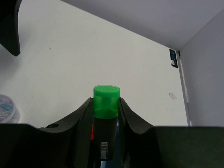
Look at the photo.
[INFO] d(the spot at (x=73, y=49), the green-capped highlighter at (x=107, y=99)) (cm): 35.3
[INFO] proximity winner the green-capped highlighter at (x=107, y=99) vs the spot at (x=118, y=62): green-capped highlighter at (x=107, y=99)
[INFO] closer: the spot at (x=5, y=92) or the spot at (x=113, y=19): spot at (x=5, y=92)
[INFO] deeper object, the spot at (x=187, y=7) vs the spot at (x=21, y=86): spot at (x=187, y=7)
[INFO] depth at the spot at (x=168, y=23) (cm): 59.7
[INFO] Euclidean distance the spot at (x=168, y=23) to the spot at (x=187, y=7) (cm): 8.5
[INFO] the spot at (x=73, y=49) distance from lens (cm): 43.5
